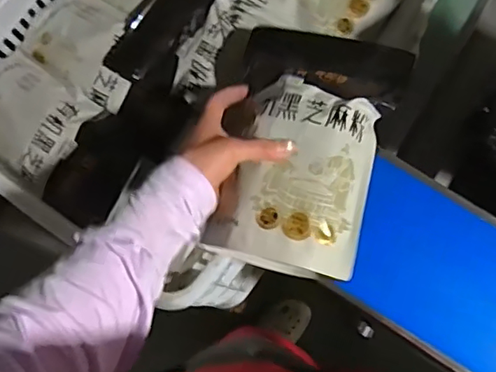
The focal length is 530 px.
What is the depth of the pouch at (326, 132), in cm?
51.2
